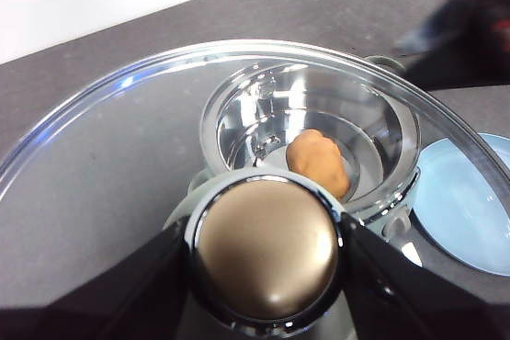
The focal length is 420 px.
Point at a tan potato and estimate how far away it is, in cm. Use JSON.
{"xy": [314, 156], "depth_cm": 47.4}
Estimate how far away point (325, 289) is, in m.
0.10
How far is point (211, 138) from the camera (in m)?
0.42
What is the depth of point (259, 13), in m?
0.81
